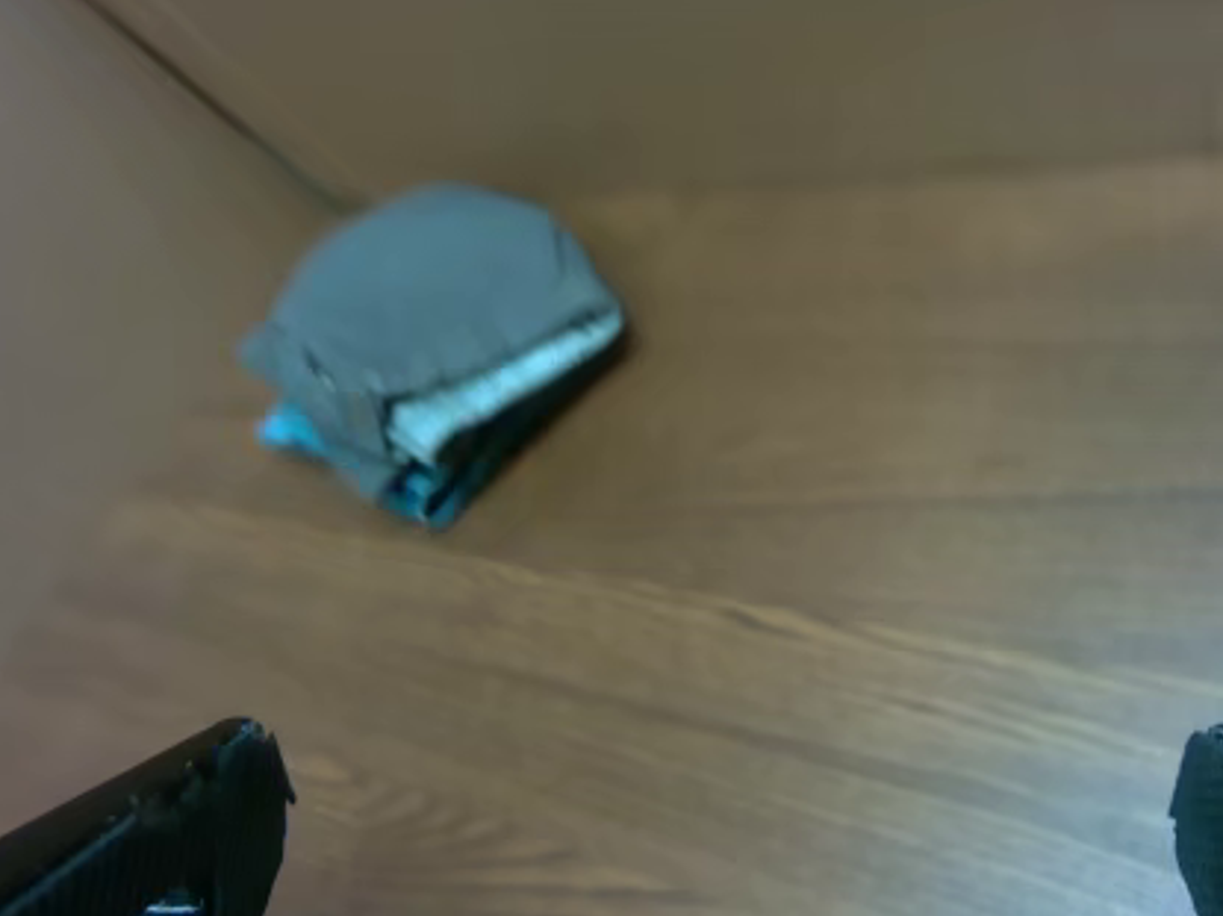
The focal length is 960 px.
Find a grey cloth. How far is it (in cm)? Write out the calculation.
Position in the image: (452, 278)
Opposite edges: (298, 409), (547, 216)
Span in the image = √((547 - 298)² + (409 - 216)²) = 315 px
Actual span ≈ 25.0 cm
Distance from the camera = focal length · actual span / span in the image = 960 · 25.0 / 315 = 76.2 cm
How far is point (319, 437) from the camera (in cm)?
78.0
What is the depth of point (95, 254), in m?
0.917
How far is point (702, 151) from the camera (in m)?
0.807
